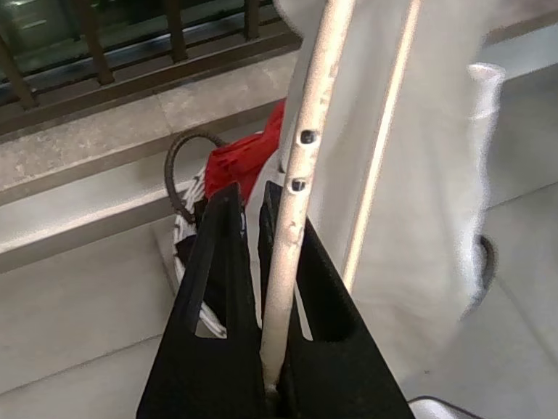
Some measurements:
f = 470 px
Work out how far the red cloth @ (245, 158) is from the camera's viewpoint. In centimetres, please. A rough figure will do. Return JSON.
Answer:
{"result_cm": 67}
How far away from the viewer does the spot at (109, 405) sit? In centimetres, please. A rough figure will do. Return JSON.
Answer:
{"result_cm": 79}
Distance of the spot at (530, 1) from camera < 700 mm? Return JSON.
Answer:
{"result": false}
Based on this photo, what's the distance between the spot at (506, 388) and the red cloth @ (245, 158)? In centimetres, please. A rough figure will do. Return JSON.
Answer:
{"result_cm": 63}
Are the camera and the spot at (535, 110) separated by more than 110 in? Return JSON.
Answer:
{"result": false}
